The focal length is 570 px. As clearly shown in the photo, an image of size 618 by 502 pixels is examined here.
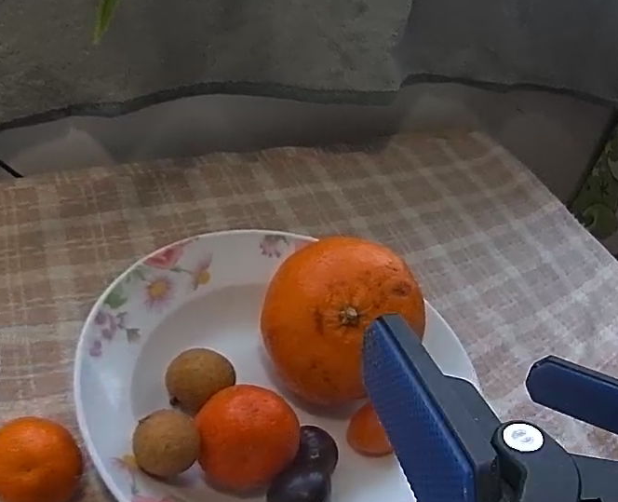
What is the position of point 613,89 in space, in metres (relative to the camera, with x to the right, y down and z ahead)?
(0.405, -0.185, 0.647)

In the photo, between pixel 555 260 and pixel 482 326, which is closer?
pixel 482 326

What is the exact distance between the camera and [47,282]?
0.269 m

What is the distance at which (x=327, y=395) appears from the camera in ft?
0.782

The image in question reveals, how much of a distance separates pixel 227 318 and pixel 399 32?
0.776ft

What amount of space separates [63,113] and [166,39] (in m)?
0.081

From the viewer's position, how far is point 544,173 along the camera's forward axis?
2.436 feet

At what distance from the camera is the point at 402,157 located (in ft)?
1.509

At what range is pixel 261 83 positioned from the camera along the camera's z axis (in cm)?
38.3

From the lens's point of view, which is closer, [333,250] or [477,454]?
[477,454]

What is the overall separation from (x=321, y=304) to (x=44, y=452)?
0.396 feet

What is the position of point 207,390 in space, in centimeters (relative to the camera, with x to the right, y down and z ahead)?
(-3.9, 5.7, 22.6)

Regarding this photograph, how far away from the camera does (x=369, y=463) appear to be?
244mm

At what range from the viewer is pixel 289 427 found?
0.209m

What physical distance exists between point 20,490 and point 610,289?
407 mm

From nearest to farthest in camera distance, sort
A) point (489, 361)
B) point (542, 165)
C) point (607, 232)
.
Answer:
point (489, 361), point (542, 165), point (607, 232)

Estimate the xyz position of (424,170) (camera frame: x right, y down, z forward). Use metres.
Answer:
(0.095, -0.062, 0.456)

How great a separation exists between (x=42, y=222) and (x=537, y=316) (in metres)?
0.314

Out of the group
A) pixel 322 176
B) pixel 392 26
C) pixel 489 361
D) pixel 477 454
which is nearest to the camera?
pixel 477 454

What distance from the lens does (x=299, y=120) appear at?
0.437m

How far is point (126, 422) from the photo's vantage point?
20.7 cm

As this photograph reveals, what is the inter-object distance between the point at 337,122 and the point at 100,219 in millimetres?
223

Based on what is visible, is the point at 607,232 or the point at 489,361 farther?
the point at 607,232
